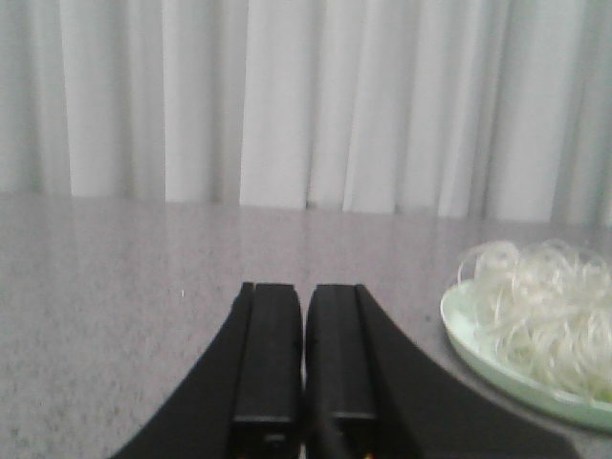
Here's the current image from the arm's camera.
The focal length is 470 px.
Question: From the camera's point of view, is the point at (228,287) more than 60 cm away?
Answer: no

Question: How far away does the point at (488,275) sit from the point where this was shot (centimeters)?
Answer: 35.5 cm

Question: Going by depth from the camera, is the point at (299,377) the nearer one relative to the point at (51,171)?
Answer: yes

